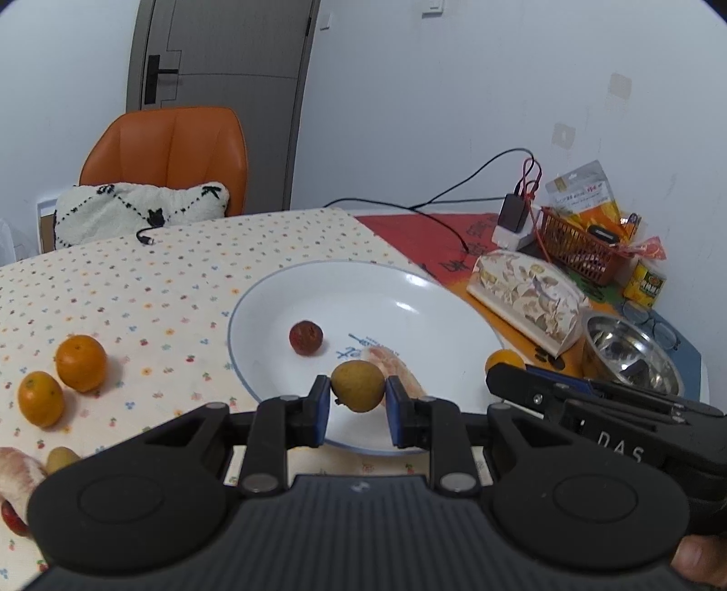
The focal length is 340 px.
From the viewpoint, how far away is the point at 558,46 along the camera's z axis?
53.7 centimetres

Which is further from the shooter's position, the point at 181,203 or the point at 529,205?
the point at 181,203

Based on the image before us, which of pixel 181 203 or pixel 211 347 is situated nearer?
pixel 211 347

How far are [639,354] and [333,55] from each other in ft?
5.250

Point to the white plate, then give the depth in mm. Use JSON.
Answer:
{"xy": [409, 296], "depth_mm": 321}

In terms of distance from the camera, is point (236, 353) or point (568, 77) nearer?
point (236, 353)

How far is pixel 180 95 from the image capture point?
3.866ft

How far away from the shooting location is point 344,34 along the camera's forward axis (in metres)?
1.152

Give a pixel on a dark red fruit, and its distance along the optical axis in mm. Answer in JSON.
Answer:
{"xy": [305, 336], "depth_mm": 251}

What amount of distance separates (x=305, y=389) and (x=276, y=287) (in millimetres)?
94

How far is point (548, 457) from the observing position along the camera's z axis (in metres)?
0.061

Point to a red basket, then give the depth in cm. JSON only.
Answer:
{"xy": [577, 245], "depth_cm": 56.2}

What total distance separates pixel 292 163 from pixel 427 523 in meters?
1.911

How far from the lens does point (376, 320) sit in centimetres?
30.8

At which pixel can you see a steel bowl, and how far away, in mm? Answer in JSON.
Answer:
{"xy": [631, 355], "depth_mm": 299}

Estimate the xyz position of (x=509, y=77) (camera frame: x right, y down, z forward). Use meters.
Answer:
(0.399, -0.600, 0.686)

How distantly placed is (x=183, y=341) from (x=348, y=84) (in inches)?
53.98

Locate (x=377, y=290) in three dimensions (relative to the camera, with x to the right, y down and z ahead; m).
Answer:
(0.017, -0.012, 0.324)

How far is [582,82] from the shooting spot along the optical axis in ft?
1.747

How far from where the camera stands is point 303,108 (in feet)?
5.061

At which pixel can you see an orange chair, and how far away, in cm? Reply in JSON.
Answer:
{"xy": [167, 159], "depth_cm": 74.1}

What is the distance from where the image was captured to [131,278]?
12.20 inches

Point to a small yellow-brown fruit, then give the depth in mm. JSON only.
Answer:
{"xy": [357, 386], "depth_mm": 149}
